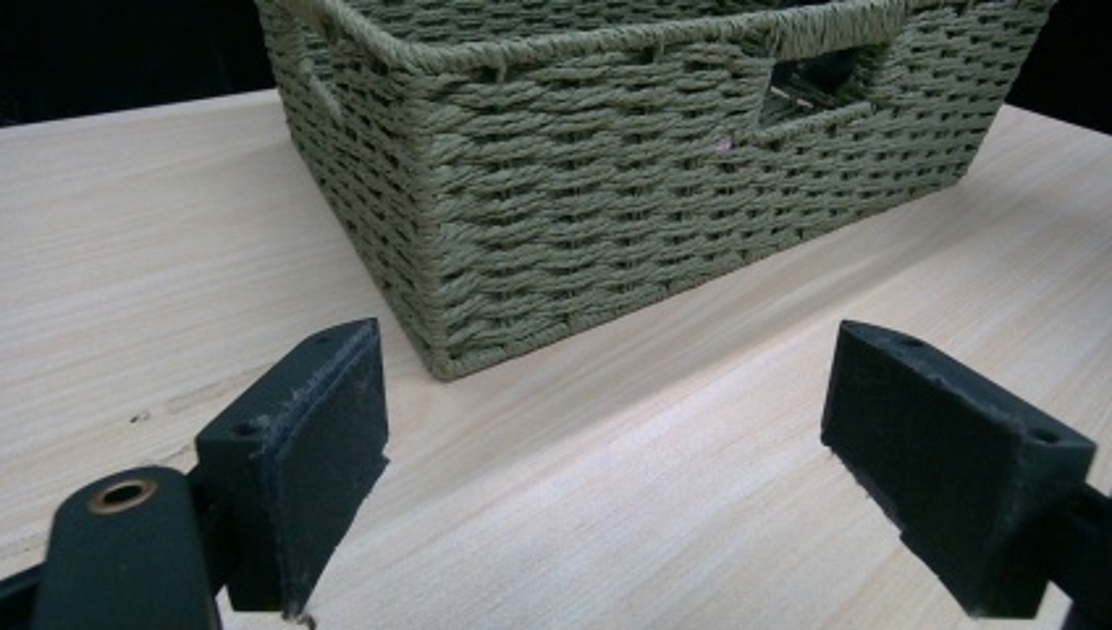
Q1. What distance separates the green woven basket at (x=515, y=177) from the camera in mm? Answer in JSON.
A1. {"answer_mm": 193}

